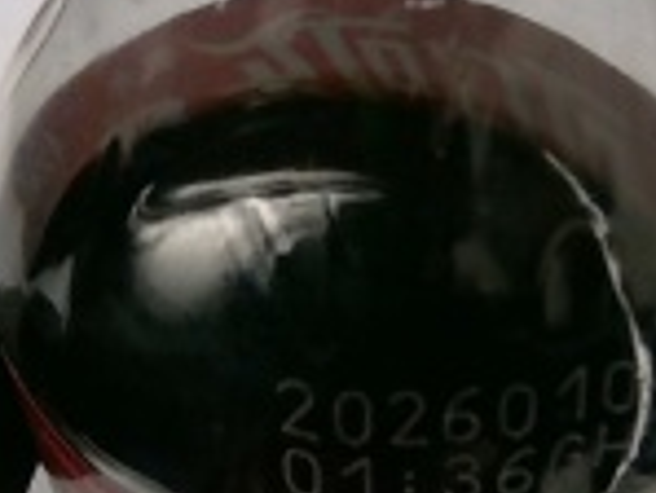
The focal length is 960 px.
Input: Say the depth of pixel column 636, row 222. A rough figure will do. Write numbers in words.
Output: seven centimetres
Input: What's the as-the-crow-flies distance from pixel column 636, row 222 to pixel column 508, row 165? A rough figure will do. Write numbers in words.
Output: one centimetre
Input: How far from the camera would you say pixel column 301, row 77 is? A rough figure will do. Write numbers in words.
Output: six centimetres
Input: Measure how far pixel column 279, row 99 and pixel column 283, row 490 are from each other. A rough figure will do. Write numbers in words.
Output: three centimetres
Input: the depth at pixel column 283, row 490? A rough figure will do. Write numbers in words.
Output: seven centimetres
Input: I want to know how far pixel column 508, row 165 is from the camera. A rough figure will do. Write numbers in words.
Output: six centimetres
